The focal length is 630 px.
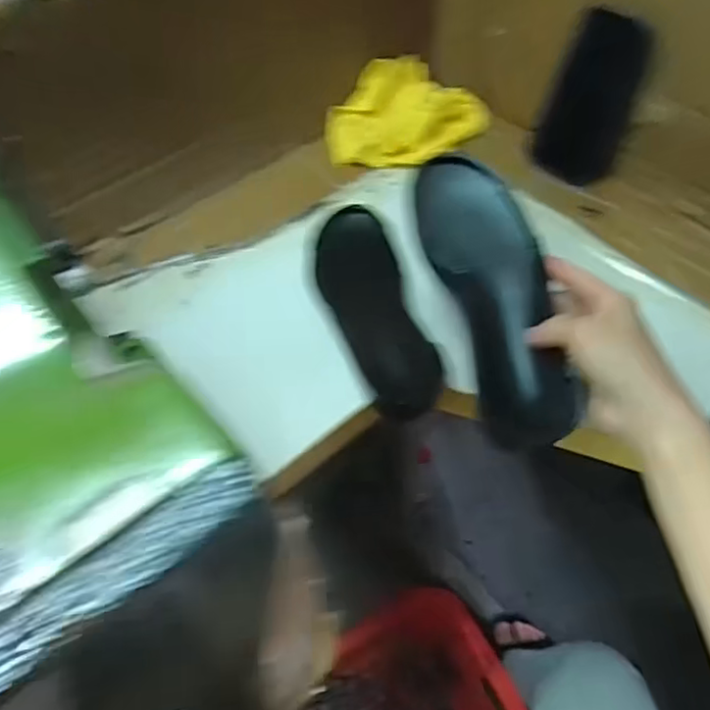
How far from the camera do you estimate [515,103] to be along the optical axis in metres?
0.82

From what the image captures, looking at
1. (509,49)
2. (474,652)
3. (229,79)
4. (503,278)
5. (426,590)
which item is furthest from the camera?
(426,590)

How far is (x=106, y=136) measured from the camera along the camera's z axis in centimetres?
62.9

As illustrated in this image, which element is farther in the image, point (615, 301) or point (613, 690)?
point (613, 690)

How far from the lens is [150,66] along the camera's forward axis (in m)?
0.63

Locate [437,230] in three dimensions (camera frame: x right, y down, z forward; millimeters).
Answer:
(68, -102, 518)

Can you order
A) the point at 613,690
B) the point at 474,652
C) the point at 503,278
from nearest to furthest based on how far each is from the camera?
the point at 503,278 → the point at 613,690 → the point at 474,652

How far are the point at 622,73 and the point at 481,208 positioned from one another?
0.924 feet

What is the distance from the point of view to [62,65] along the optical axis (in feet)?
1.88

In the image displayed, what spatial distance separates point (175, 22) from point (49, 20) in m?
0.12

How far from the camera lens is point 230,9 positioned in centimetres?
64.5

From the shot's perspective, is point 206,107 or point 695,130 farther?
point 206,107

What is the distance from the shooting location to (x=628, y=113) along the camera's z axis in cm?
65.7

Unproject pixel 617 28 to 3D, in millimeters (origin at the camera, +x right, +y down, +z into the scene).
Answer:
(263, -326, 632)

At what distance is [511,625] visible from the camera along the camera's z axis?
37.56 inches

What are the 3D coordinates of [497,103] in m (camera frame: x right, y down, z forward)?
(0.188, -0.331, 0.831)

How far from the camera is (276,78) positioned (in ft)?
2.30

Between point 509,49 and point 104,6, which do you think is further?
point 509,49

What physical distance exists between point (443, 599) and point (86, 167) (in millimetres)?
799

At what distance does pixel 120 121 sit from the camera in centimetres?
63.3

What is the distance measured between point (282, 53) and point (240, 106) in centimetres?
7.3

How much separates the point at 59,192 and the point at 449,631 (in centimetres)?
82.4

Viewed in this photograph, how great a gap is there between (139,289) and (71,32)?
0.23m
